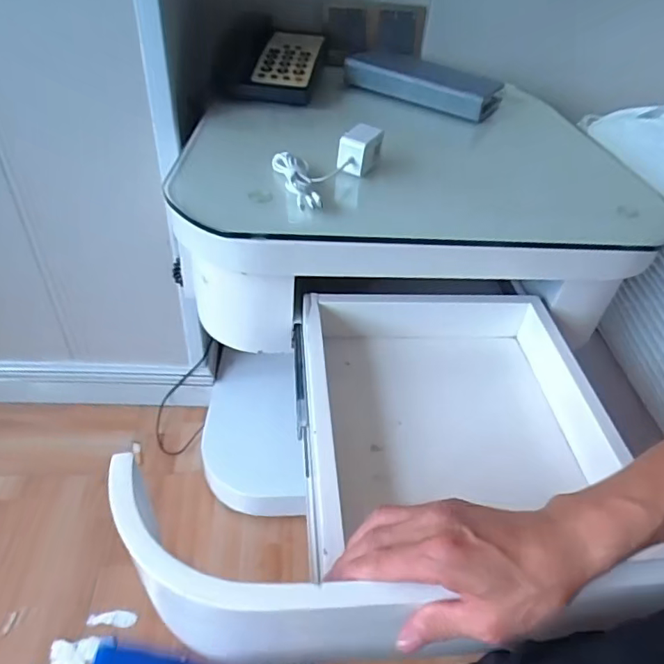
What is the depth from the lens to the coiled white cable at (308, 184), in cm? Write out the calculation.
Edges: (271, 164), (355, 164)
Actual size across the line of sight: about 9.4 cm
Apparent size = 355 - 271 = 84 px
Focal length: about 520 px
Distance = focal length * actual size / apparent size = 520 * 9.4 / 84 = 58.2 cm
